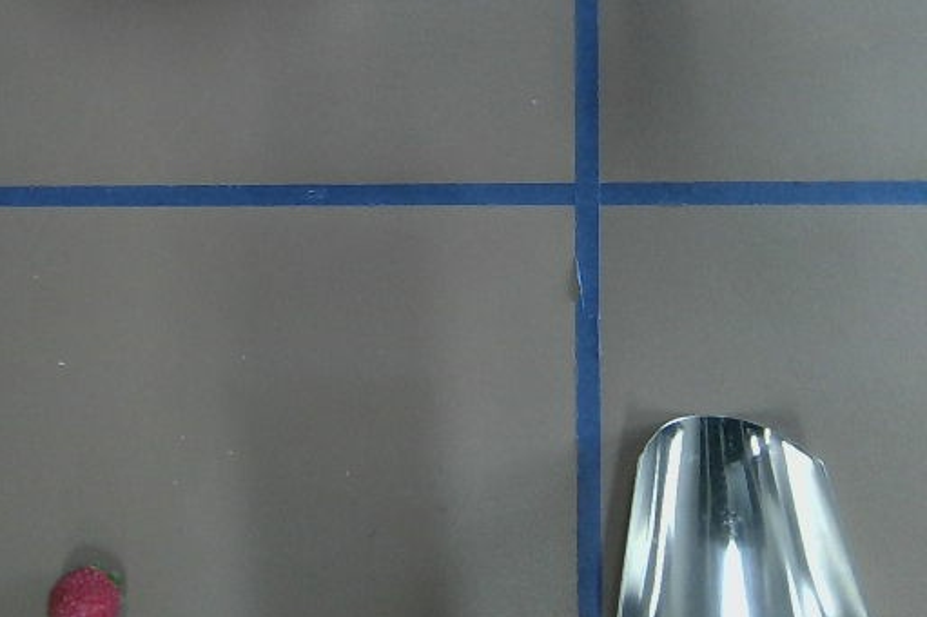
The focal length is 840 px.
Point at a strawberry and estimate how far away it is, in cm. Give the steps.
Pixel: (86, 597)
Edge pixels: (48, 605), (120, 605)
Size in the image = 120 - 48 = 72 px
Physical size ≈ 3.1 cm
Depth = focal length * physical size / size in the image = 840 * 3.1 / 72 = 36.2 cm
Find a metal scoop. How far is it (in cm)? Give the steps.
Pixel: (735, 552)
Edge pixels: (628, 535), (840, 535)
Size in the image = 840 - 628 = 212 px
Physical size ≈ 8.3 cm
Depth = focal length * physical size / size in the image = 840 * 8.3 / 212 = 32.9 cm
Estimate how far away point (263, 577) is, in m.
0.377
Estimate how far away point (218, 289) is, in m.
0.390
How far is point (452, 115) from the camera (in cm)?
38.1
